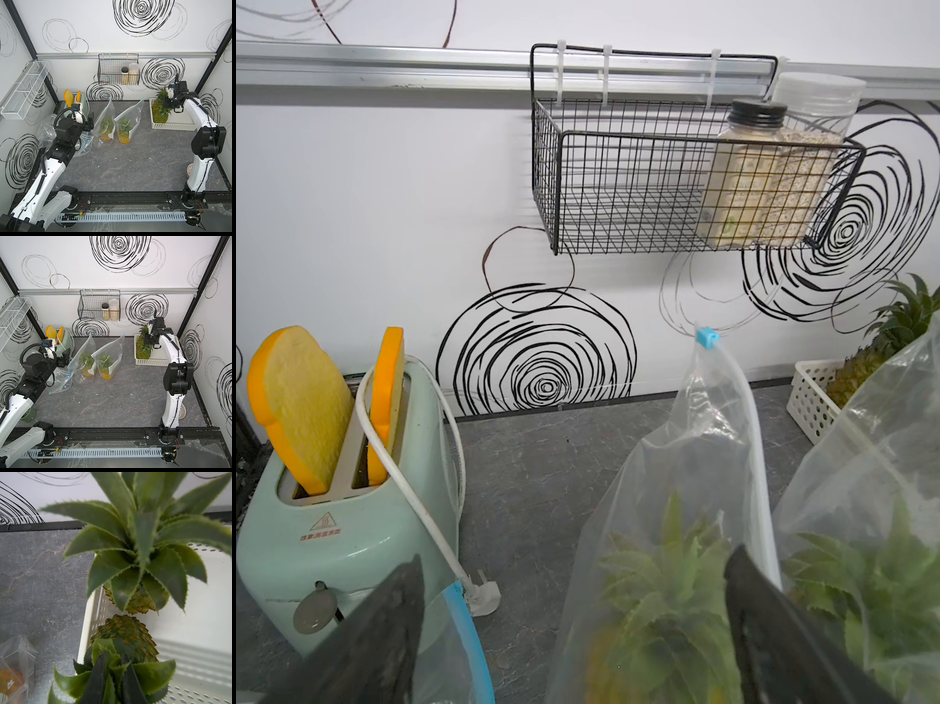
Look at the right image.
fingertip offset to the empty bag near x=464, y=633: 81 mm left, 224 mm down, 115 mm forward
sideways offset of the green toaster near x=354, y=525 from fingertips: 153 mm left
the green toaster near x=354, y=525 offset from the fingertips along pointing direction: 134 mm
